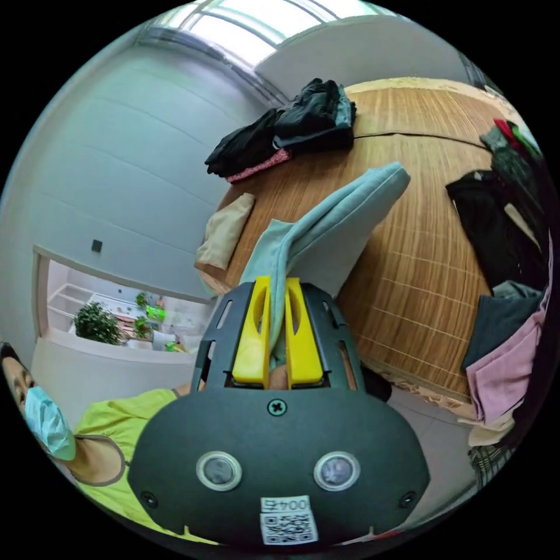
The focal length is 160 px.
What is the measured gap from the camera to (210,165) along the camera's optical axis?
701 millimetres

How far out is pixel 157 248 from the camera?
3.630 feet

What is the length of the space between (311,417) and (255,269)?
1.532ft

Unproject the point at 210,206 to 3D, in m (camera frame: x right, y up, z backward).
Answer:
(-0.644, 0.715, -1.315)

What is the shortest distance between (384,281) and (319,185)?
351mm

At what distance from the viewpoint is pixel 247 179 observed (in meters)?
0.78

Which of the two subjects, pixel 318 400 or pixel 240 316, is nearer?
pixel 318 400

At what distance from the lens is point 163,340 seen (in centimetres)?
191.9

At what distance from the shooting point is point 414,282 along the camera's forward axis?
235 millimetres

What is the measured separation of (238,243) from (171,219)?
0.96 meters

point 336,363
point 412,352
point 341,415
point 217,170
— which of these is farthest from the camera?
point 217,170

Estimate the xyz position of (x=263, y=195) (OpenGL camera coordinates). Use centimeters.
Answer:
(-7.5, 38.2, -63.1)

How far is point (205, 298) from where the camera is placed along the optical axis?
5.043 ft

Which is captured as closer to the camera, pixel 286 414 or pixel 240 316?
pixel 286 414

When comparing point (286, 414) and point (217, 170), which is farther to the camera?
point (217, 170)

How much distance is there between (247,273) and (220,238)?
254 millimetres

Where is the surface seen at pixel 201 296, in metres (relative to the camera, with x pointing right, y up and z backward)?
(-0.789, -0.115, -1.500)

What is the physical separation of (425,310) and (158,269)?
1610 mm

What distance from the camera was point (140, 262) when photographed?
1.03m

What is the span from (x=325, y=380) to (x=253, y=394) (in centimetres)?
3.2

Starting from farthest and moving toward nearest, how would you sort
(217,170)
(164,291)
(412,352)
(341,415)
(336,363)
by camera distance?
(164,291)
(217,170)
(412,352)
(336,363)
(341,415)

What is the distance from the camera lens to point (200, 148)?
1.04 meters

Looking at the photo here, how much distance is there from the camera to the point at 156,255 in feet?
3.64
